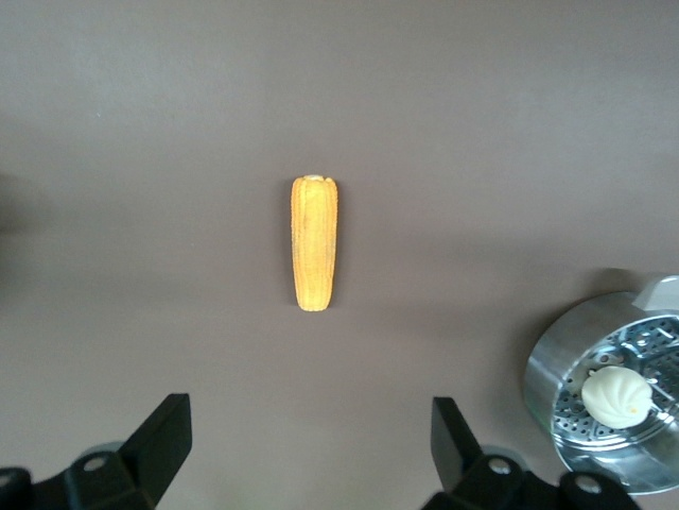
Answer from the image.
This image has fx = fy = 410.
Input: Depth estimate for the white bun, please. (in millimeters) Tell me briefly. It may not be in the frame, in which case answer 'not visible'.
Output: About 501 mm.
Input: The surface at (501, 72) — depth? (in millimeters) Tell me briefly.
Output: 446 mm from the camera.
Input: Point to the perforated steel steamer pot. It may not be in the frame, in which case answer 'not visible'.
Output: (562, 373)
